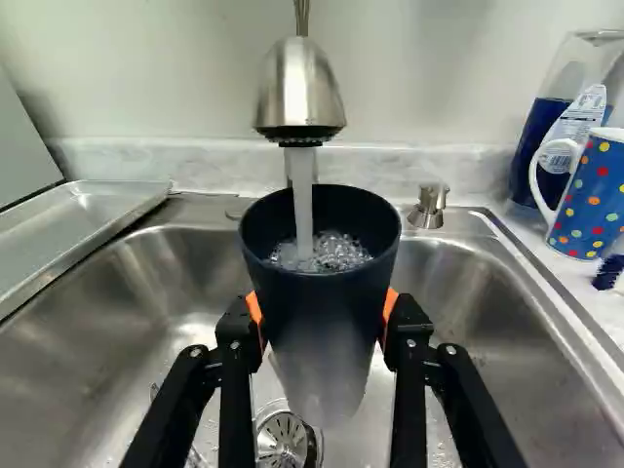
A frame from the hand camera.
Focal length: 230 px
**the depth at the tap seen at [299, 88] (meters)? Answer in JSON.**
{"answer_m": 0.115}

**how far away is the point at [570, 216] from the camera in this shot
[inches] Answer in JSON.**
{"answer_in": 10.8}

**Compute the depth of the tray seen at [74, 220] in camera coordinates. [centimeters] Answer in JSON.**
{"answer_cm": 36.7}

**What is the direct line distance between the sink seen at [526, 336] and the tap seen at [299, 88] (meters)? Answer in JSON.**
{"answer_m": 0.307}

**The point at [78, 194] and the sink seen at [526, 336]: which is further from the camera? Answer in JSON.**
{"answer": "point at [78, 194]"}

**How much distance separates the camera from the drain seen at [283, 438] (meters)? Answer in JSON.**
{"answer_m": 0.321}

